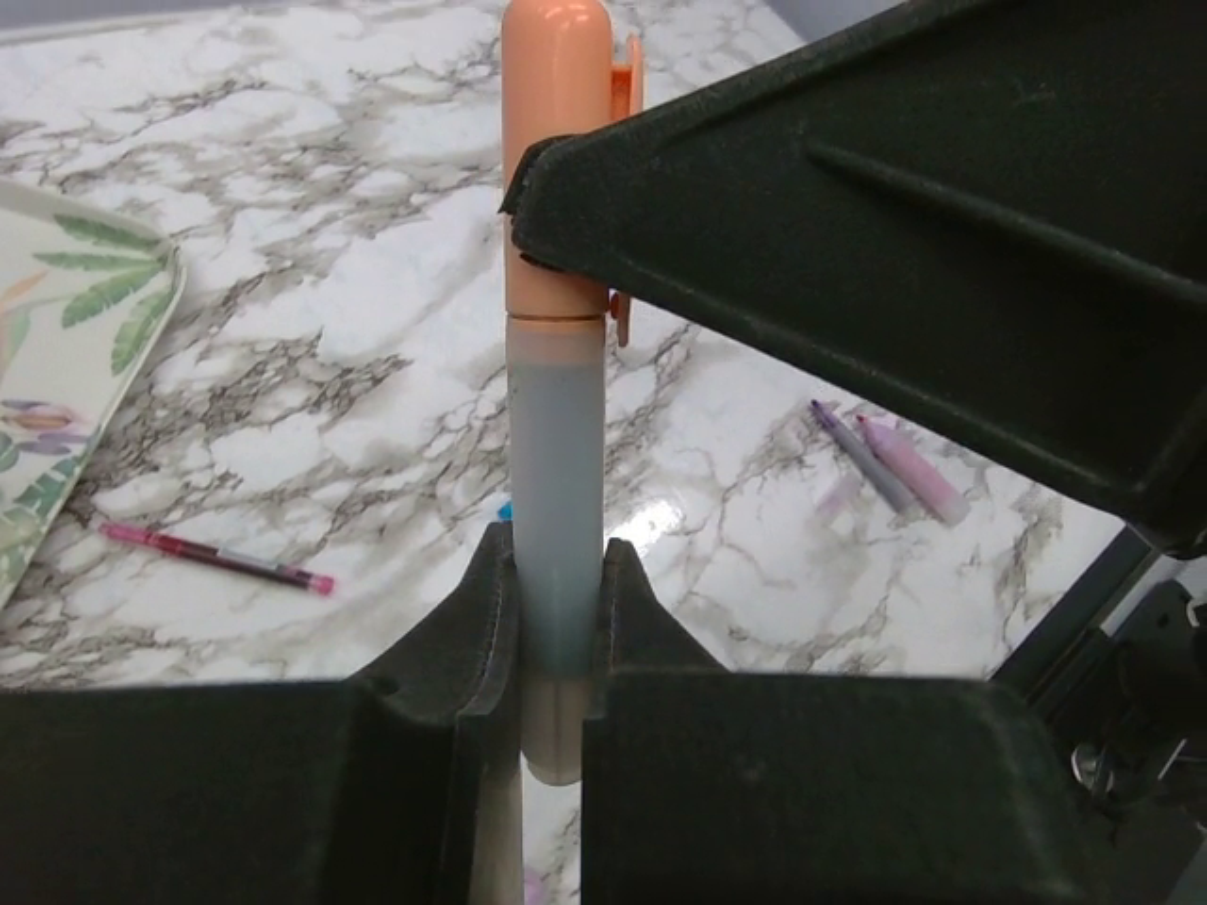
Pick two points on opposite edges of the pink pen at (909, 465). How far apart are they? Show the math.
Real size ≈ 10.1 cm
Endpoints: (862, 417), (963, 519)
Apparent size = √((963 - 862)² + (519 - 417)²) = 144 px
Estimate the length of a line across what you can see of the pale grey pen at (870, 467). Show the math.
Real size ≈ 10.0 cm
Endpoints: (811, 405), (909, 507)
Apparent size = √((909 - 811)² + (507 - 405)²) = 141 px
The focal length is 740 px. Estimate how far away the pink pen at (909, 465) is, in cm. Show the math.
Distance from the camera = focal length × real size / apparent size = 740 × 10.1 / 144 = 51.9 cm
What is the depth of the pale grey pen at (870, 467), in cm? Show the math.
Distance from the camera = focal length × real size / apparent size = 740 × 10.0 / 141 = 52.5 cm
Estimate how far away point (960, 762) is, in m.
0.03
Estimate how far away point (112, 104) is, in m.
0.48
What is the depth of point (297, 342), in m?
0.45
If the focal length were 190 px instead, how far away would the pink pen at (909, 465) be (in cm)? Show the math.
Distance from the camera = focal length × real size / apparent size = 190 × 10.1 / 144 = 13.3 cm
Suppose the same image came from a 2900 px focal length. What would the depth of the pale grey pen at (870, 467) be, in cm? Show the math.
Distance from the camera = focal length × real size / apparent size = 2900 × 10.0 / 141 = 205.7 cm
